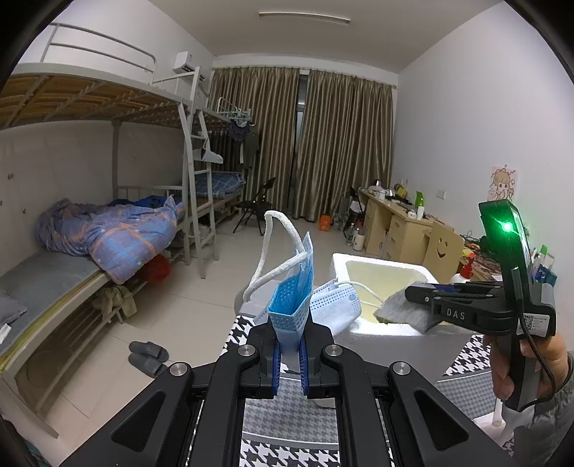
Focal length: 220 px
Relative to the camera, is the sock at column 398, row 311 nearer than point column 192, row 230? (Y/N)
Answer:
Y
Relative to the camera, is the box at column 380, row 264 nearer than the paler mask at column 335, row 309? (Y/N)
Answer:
N
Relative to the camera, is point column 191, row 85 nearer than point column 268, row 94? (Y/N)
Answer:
Y
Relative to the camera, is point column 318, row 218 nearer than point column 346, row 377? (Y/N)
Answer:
N
